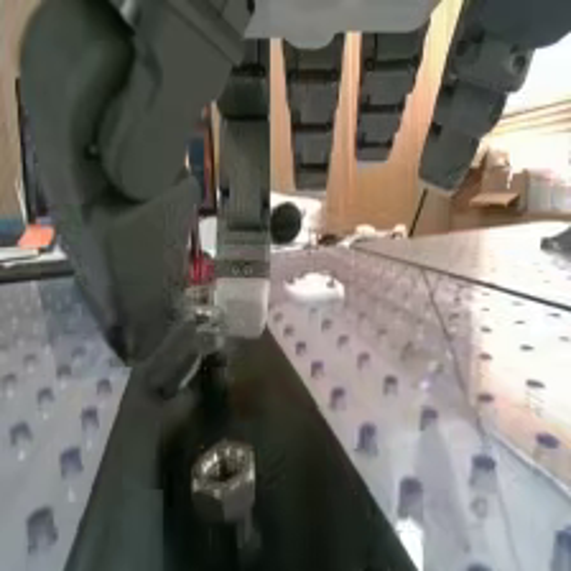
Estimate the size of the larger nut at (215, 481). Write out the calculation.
Actual size ~ 1.3 cm
Edge pixels: (192, 481), (253, 481)
Size in pixels = 253 - 192 = 61 px
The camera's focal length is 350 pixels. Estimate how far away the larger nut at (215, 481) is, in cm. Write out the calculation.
Depth = focal length * actual size / size in pixels = 350 * 1.3 / 61 = 7.5 cm
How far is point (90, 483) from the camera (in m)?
0.107
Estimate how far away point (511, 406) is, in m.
0.127
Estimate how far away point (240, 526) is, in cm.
7.5
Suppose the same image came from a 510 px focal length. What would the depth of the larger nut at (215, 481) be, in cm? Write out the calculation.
Depth = focal length * actual size / size in pixels = 510 * 1.3 / 61 = 10.9 cm
